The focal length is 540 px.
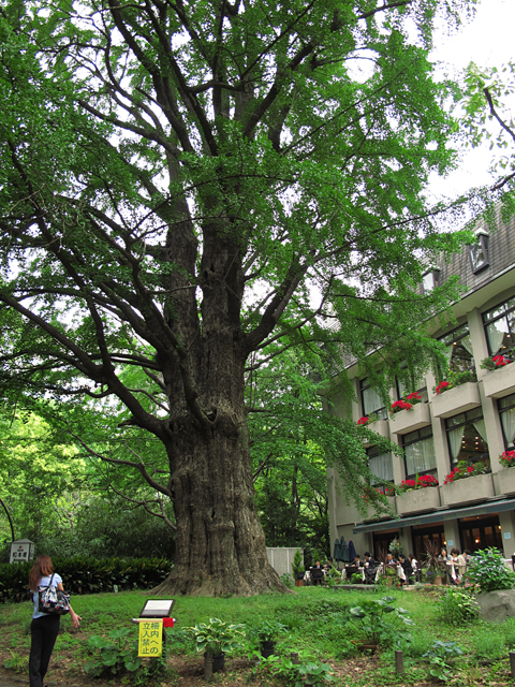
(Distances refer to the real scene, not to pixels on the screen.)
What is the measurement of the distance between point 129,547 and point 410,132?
55.6 feet

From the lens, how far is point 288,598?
8.59 meters

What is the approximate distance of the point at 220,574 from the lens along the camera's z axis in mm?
9219

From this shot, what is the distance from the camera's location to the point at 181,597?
8.54 metres

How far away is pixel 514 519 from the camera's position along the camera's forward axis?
18.0 metres

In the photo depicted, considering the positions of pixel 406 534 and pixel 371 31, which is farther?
pixel 406 534

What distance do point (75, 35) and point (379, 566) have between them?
18.1 metres

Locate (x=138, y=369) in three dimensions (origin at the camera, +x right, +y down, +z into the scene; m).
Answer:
(-5.01, 1.11, 22.64)

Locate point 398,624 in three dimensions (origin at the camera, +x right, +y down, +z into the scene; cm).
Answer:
(178, 355, 677)

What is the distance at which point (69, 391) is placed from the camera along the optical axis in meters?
11.8

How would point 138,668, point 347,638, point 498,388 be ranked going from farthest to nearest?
point 498,388 > point 347,638 > point 138,668

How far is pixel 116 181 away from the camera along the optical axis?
8438 millimetres

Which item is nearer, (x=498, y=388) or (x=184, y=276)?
(x=184, y=276)

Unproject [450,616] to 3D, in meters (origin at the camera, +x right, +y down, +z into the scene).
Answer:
(2.71, 3.84, 7.54)

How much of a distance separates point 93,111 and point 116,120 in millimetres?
837

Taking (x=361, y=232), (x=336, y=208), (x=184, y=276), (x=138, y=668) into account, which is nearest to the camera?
(x=138, y=668)

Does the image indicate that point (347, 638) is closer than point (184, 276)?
Yes

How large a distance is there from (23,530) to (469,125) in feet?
70.9

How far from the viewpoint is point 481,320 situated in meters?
20.9

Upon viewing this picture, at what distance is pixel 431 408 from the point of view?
75.0ft

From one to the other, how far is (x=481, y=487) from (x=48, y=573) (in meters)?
16.9

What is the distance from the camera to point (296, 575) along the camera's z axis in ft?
65.2

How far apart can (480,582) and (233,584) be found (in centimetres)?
394
